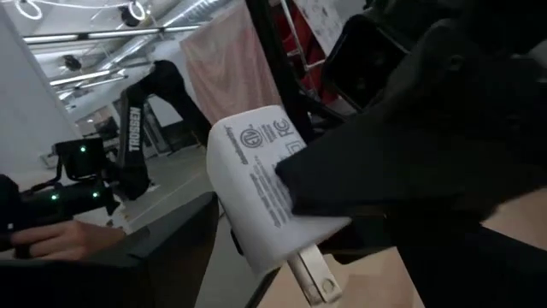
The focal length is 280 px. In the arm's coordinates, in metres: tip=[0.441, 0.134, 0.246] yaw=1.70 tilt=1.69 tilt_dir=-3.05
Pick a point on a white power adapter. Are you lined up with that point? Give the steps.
White power adapter: at (260, 192)
Spot straight below the gripper: (303, 202)
Gap right in the picture ≈ -0.013 m
Gap up in the picture ≈ -0.011 m (measured in the arm's xy plane; from this camera angle, the point appears above the landing spot)
Picture right, in the arm's axes = (cos(yaw), sin(yaw)) = (cos(1.70), sin(1.70)) = (-0.129, 0.992)
Picture up, in the arm's axes = (-sin(yaw), cos(yaw)) = (-0.992, -0.129)
Move = gap right * picture right + gap up * picture up = -0.013 * (-0.129, 0.992) + (-0.011) * (-0.992, -0.129) = (0.013, -0.011) m
Target = tip + move = (0.441, 0.134) + (0.013, -0.011) = (0.454, 0.123) m
Distance to move = sqrt(0.013^2 + (-0.011)^2) = 0.017 m
Lined up (within 0.02 m)? 0.017 < 0.02, so yes
